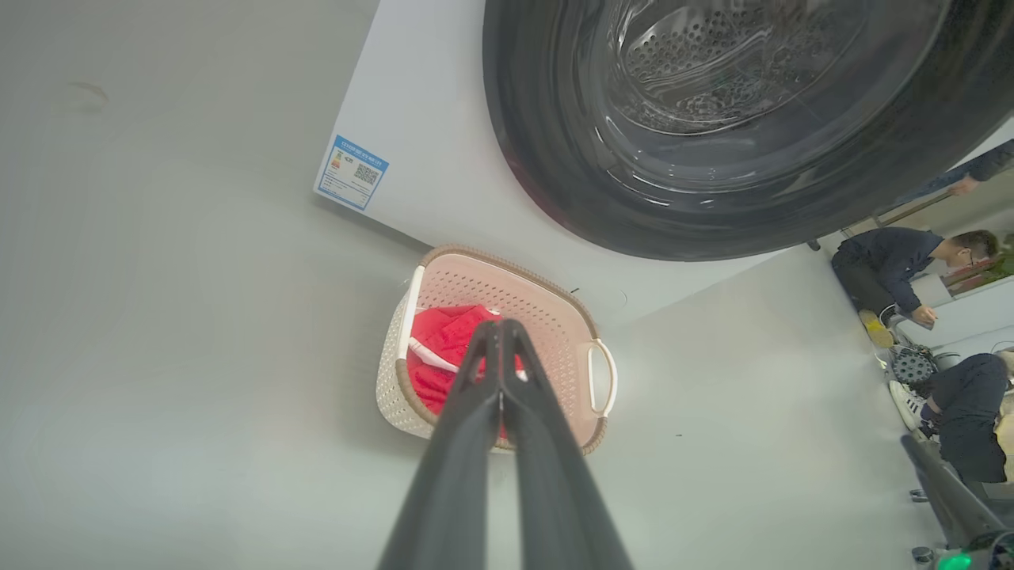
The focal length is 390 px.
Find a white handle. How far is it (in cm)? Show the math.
Position in the image: (604, 410)
Opposite edges: (602, 342), (602, 417)
Apparent span = 417 - 342 = 75 px
True span ≈ 10.4 cm
Depth = focal length * true span / apparent span = 390 * 10.4 / 75 = 54.1 cm
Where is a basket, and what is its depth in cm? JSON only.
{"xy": [463, 278], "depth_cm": 53.1}
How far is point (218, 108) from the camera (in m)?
0.525
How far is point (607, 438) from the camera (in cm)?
70.6
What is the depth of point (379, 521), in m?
0.441
